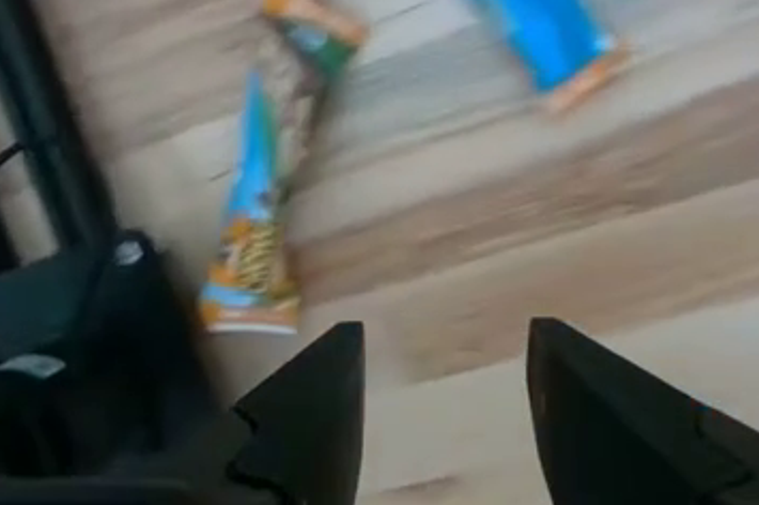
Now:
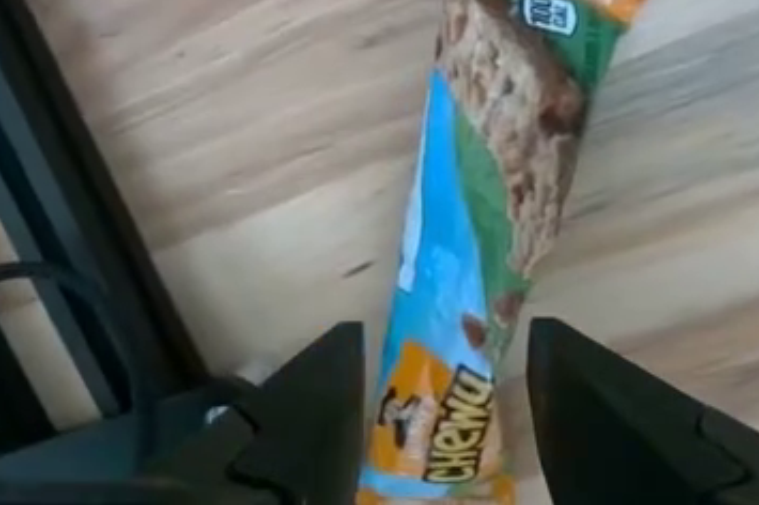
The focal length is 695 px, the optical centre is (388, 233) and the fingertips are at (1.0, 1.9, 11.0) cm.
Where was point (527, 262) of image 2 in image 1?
[291, 163]
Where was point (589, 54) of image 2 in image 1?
[334, 60]
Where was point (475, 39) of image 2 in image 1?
[271, 49]
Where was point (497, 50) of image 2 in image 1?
[281, 55]
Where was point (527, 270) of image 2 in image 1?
[291, 168]
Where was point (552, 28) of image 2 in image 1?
[313, 46]
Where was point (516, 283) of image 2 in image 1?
[285, 174]
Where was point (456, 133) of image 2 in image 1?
[259, 96]
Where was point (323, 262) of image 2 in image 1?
[199, 171]
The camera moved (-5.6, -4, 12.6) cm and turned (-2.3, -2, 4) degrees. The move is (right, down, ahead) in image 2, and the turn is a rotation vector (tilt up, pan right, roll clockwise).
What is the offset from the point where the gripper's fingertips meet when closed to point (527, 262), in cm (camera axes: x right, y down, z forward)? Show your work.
Match in image 1: (291, 163)
Lens distortion: small
With the camera's turn undone = (291, 163) rotated by (2.3, 2, -4) degrees = (310, 141)
Disparity in x = 310 − 527 = -217 px
Pixels from centre = 310 − 388 = -78 px
Depth = (focal length × move right − pixels from centre × move ahead) ÷ disparity = (695 × (-5.6) − (-78) × 12.6) ÷ (-217) = (-3892 − (-982.8)) ÷ (-217) = -2909.2 ÷ (-217) = 13.4 cm
Right of the camera = (x − centre x) × depth ÷ focal length = (527 − 388) × 13.4 ÷ 695 = 2.7 cm
Down from the camera = (y − centre y) × depth ÷ focal length = (262 − 233) × 13.4 ÷ 695 = 0.6 cm
Offset = (right, down, depth) − fingertips = (2.7, 0.6, 13.4) − (1.0, 1.9, 11.0) = (1.7, -1.3, 2.4) cm
If I closed now, would that point be between the fingertips? no
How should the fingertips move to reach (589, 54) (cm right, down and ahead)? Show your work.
Match in image 1: (334, 60)
Lens distortion: small
With the camera's turn undone = (334, 60) rotated by (2.3, 2, -4) degrees = (345, 34)
Disparity in x = 345 − 589 = -244 px
Pixels from centre = 345 − 388 = -43 px
Depth = (focal length × move right − pixels from centre × move ahead) ÷ disparity = (695 × (-5.6) − (-43) × 12.6) ÷ (-244) = (-3892 − (-541.8)) ÷ (-244) = -3350.2 ÷ (-244) = 13.7 cm
Right of the camera = (x − centre x) × depth ÷ focal length = (589 − 388) × 13.7 ÷ 695 = 4.0 cm
Down from the camera = (y − centre y) × depth ÷ focal length = (54 − 233) × 13.7 ÷ 695 = -3.5 cm
Offset = (right, down, depth) − fingertips = (4.0, -3.5, 13.7) − (1.0, 1.9, 11.0) = (3.0, -5.4, 2.7) cm
If I closed now, would that point be between the fingertips? no
